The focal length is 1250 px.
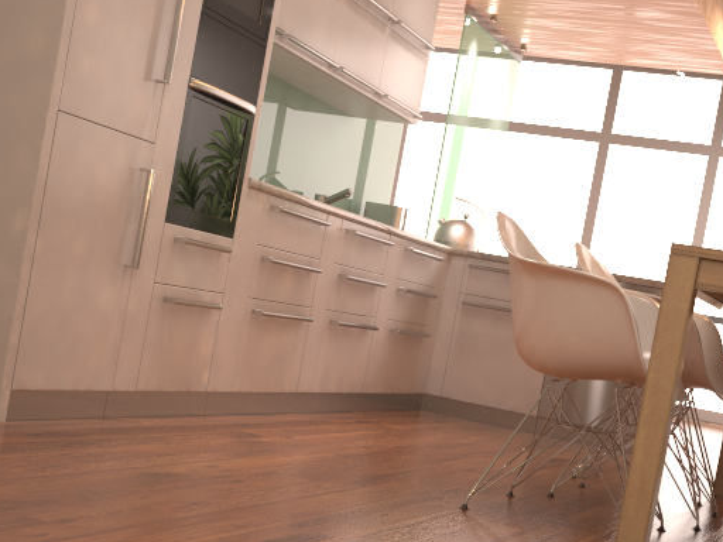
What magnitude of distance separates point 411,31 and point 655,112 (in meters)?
5.60

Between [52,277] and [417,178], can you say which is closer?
[52,277]

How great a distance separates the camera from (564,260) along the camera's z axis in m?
11.8

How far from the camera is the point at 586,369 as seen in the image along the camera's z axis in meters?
3.42

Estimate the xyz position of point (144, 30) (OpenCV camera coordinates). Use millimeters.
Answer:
(-665, -737, 3927)

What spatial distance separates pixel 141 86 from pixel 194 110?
324 mm

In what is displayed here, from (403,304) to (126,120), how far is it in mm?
2598

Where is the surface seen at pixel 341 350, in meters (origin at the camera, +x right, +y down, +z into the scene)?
(-0.09, 0.36, 5.64)

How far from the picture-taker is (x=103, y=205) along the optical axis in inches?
152

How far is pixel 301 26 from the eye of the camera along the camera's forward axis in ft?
18.1

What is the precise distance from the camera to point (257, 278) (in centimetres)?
482

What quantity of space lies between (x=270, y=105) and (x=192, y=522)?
3.81 metres

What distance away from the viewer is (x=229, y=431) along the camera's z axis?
14.1 feet

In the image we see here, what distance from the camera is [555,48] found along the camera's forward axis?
9.30 metres

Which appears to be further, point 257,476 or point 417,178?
point 417,178

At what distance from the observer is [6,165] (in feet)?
11.8

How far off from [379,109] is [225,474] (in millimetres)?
3606

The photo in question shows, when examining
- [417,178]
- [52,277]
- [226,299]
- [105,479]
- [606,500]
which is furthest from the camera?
[417,178]

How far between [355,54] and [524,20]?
9.57 ft

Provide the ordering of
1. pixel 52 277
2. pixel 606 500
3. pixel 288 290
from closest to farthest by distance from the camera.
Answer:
pixel 52 277
pixel 606 500
pixel 288 290

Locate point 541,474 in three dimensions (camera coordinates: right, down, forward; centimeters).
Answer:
(68, 77, 463)

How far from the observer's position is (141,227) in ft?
13.1

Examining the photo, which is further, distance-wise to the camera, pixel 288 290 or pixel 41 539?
pixel 288 290
